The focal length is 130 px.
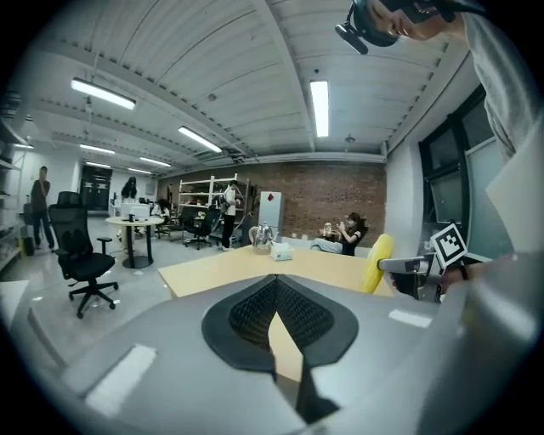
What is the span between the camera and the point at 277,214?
115.90 inches

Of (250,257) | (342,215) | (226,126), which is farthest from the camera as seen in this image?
(342,215)

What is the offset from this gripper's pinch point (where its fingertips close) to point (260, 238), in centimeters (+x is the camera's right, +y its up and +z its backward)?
(-10.2, -13.3, -80.6)

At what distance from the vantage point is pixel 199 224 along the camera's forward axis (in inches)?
126.01

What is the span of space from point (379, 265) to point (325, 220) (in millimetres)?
3102

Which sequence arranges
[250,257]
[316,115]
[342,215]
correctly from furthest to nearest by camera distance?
[342,215] > [316,115] > [250,257]

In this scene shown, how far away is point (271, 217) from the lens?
299.0 cm

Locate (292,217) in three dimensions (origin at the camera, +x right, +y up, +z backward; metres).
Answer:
(0.521, -0.118, -3.417)

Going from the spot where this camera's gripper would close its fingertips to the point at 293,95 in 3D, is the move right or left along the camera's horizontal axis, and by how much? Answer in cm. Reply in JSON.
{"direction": "right", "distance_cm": 30.1}

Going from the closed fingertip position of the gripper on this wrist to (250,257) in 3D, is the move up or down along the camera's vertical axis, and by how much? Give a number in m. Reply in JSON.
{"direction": "down", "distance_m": 0.246}

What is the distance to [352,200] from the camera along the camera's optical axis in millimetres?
2877

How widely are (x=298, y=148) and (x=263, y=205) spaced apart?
73.75 inches

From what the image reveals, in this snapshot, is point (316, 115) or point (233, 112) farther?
point (233, 112)

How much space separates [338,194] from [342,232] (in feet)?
4.49

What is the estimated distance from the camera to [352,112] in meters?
1.65

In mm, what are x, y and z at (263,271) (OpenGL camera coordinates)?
(-51, -314, -646)

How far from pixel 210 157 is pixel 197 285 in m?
4.13

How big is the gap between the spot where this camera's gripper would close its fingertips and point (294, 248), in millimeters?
1056

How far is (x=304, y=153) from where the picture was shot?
2906 millimetres

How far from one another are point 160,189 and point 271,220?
608.0 cm

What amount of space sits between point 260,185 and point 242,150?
1.12 metres

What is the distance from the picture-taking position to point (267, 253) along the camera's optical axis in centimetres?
90.4

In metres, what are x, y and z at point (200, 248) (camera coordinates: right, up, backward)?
(-1.765, -0.866, -2.789)

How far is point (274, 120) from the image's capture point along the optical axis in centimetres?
221.2

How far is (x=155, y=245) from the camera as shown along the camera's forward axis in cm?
231.7

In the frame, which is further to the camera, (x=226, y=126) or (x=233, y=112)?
(x=226, y=126)
